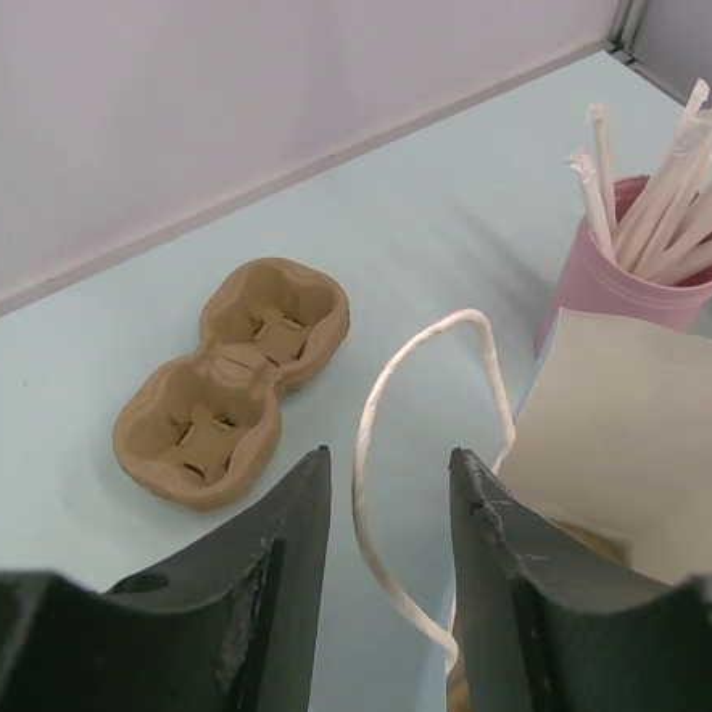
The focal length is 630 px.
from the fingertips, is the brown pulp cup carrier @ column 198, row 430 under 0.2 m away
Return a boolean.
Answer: False
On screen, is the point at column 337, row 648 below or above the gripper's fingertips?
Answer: Below.
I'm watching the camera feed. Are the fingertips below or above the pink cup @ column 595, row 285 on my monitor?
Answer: Below.
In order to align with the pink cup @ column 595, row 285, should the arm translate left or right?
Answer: Right.
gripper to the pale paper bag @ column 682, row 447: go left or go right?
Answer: Right.
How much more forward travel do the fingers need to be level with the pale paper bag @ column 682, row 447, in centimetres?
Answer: About 9.4 cm.
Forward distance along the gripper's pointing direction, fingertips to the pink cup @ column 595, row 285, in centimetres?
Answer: About 25.3 cm.
